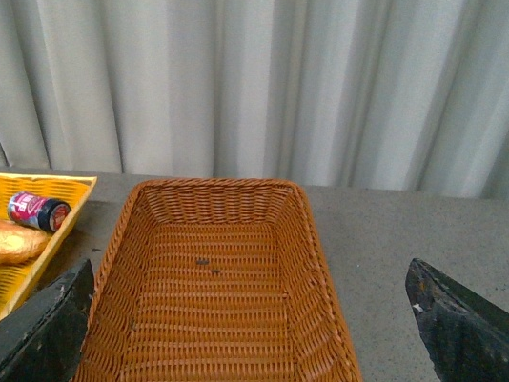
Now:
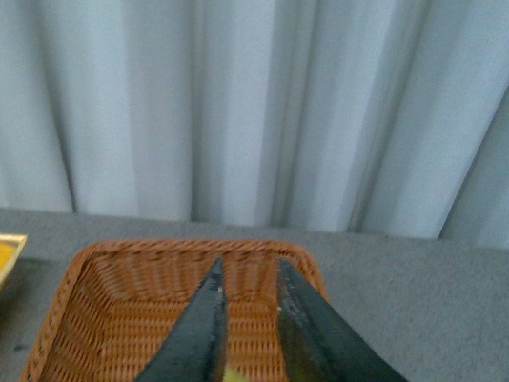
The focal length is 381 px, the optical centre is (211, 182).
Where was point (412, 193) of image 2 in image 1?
[385, 153]
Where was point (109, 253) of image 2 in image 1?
[155, 187]
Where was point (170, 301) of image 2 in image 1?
[199, 223]
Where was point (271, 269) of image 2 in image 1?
[272, 199]
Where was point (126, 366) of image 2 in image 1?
[170, 257]
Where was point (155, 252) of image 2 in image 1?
[188, 187]
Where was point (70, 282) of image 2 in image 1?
[131, 201]
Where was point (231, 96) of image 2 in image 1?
[242, 77]
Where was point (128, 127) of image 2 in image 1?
[166, 101]
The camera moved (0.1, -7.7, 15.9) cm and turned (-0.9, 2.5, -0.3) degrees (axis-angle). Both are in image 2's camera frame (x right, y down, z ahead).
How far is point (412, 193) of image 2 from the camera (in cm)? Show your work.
Same point in image 1: (385, 153)
Lens distortion: small
Corrected for the turn = (385, 153) rotated by (0.9, -2.5, 0.3) degrees = (366, 148)
Shift in x = 366 - 412 = -46 px
Pixels from centre = 366 - 211 = 155 px
Depth = (focal length * move right - pixels from centre * move ahead) / shift = (381 * 0.1 - 155 * 15.9) / (-46) = (38.1 - 2464.5) / (-46) = -2426.4 / (-46) = 52.7 cm
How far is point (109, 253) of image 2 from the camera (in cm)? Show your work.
Same point in image 1: (155, 187)
Lens distortion: small
Corrected for the turn = (155, 187) rotated by (0.9, -2.5, 0.3) degrees = (138, 181)
Shift in y = 181 - 253 = -72 px
Pixels from centre = 181 - 182 = -1 px
Depth = (focal length * move down - pixels from centre * move ahead) / shift = (381 * (-7.7) - (-1) * 15.9) / (-72) = (-2933.7 - (-15.9)) / (-72) = -2917.8 / (-72) = 40.5 cm
